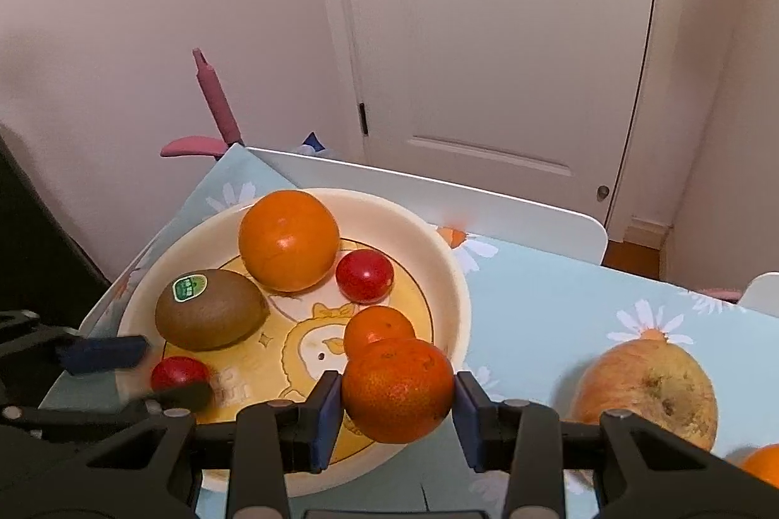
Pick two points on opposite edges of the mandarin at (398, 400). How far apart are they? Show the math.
Real span ≈ 3.1 cm
Opposite edges: (398, 338), (398, 444)
Span in the image = 444 - 338 = 106 px
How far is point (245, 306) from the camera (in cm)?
25.2
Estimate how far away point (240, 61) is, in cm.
91.6
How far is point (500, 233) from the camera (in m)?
0.300
